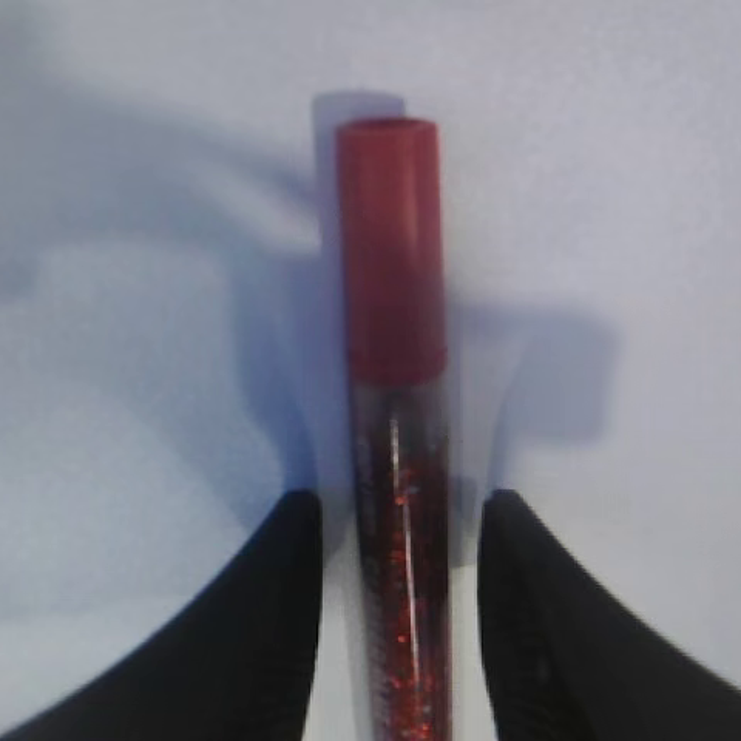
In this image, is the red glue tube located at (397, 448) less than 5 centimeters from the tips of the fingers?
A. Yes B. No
A. Yes
